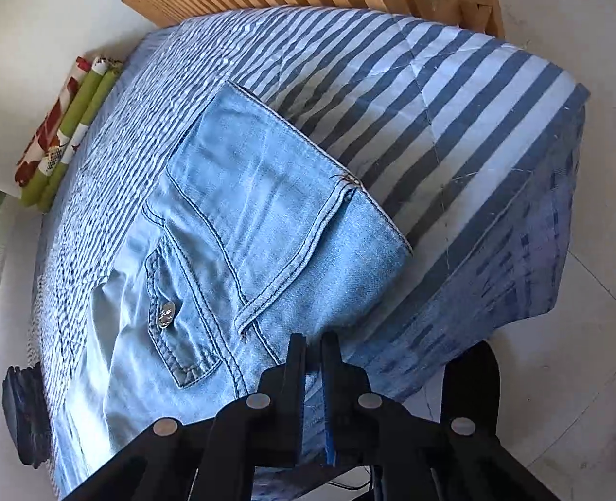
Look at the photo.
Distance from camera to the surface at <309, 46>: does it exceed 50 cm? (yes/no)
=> no
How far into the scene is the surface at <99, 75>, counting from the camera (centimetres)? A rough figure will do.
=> approximately 98 cm
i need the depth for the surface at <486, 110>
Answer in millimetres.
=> approximately 123 mm
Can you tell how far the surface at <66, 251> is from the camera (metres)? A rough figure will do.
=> approximately 0.54 m
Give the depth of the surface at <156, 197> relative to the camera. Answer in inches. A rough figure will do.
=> approximately 8 in
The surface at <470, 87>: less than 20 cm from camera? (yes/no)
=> yes
